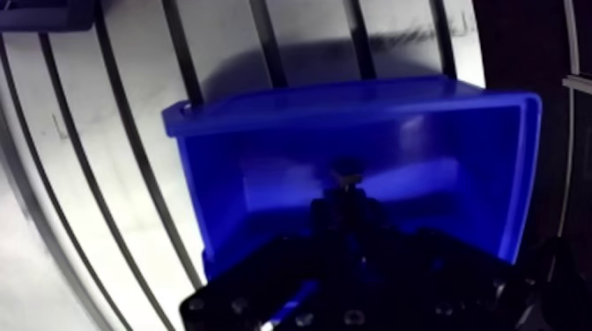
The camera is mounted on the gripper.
The distance from the camera to the blue bin located at [352, 99] is 14 cm.
The point at [62, 190] sits 22 cm from the camera.
Looking at the point at [177, 78] and the point at [481, 177], the camera sits closer to the point at [481, 177].
